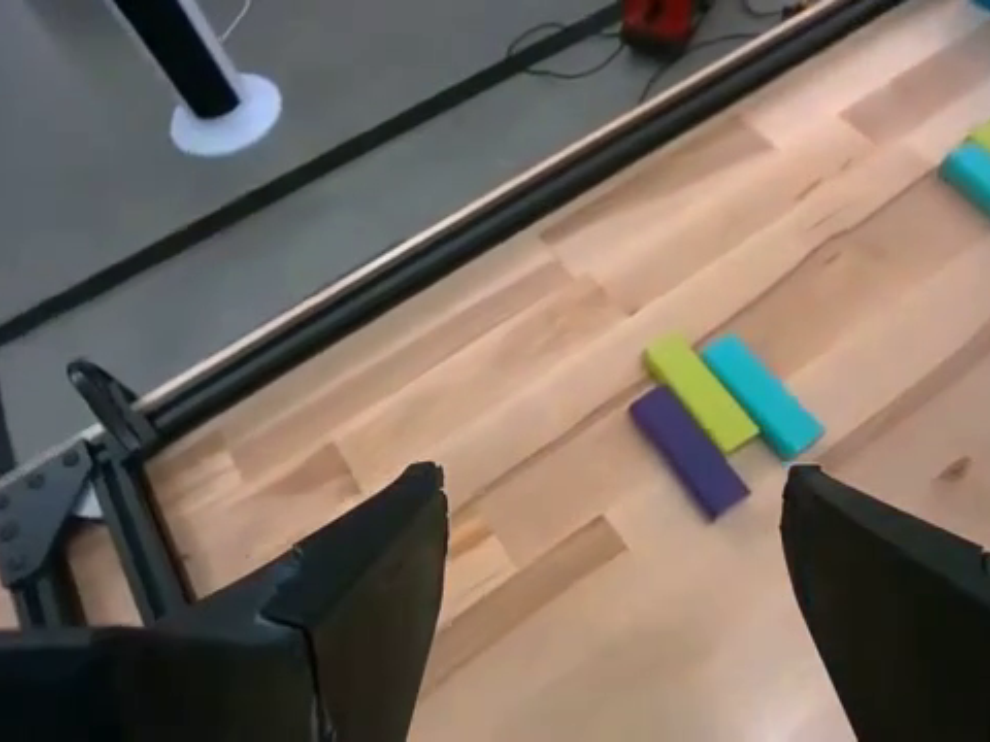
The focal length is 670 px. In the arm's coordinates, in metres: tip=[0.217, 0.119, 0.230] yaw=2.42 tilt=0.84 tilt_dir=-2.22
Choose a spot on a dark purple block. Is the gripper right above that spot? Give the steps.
Dark purple block: pixel (696, 460)
Spot straight below the gripper: (623, 653)
Error right in the picture ≈ 0.043 m
Error up in the picture ≈ 0.092 m
Picture right, in the arm's axes = (cos(yaw), sin(yaw)) = (cos(2.42), sin(2.42)) = (-0.751, 0.661)
Picture up, in the arm's axes = (-sin(yaw), cos(yaw)) = (-0.661, -0.751)
Move = error right × picture right + error up × picture up = 0.043 × (-0.751, 0.661) + 0.092 × (-0.661, -0.751) = (-0.093, -0.041) m
New position = tip + move = (0.217, 0.119) + (-0.093, -0.041) = (0.124, 0.078) m
Distance to move = √((-0.093)² + (-0.041)²) = 0.102 m
Lined up (within 0.02 m)? 0.102 ≥ 0.02, so no
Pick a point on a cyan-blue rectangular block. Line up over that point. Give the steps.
Cyan-blue rectangular block: pixel (790, 429)
Spot straight below the gripper: (623, 653)
Error right in the picture ≈ 0.093 m
Error up in the picture ≈ 0.107 m
Picture right, in the arm's axes = (cos(yaw), sin(yaw)) = (cos(2.42), sin(2.42)) = (-0.751, 0.661)
Picture up, in the arm's axes = (-sin(yaw), cos(yaw)) = (-0.661, -0.751)
Move = error right × picture right + error up × picture up = 0.093 × (-0.751, 0.661) + 0.107 × (-0.661, -0.751) = (-0.141, -0.019) m
New position = tip + move = (0.217, 0.119) + (-0.141, -0.019) = (0.076, 0.100) m
Distance to move = √((-0.141)² + (-0.019)²) = 0.142 m
Already lined up (within 0.02 m)? 0.142 ≥ 0.02, so no
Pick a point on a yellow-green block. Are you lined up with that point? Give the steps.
Yellow-green block: pixel (677, 367)
Spot straight below the gripper: (623, 653)
Error right in the picture ≈ 0.037 m
Error up in the picture ≈ 0.147 m
Picture right, in the arm's axes = (cos(yaw), sin(yaw)) = (cos(2.42), sin(2.42)) = (-0.751, 0.661)
Picture up, in the arm's axes = (-sin(yaw), cos(yaw)) = (-0.661, -0.751)
Move = error right × picture right + error up × picture up = 0.037 × (-0.751, 0.661) + 0.147 × (-0.661, -0.751) = (-0.125, -0.086) m
New position = tip + move = (0.217, 0.119) + (-0.125, -0.086) = (0.092, 0.033) m
Distance to move = √((-0.125)² + (-0.086)²) = 0.152 m
Lined up (within 0.02 m)? 0.152 ≥ 0.02, so no
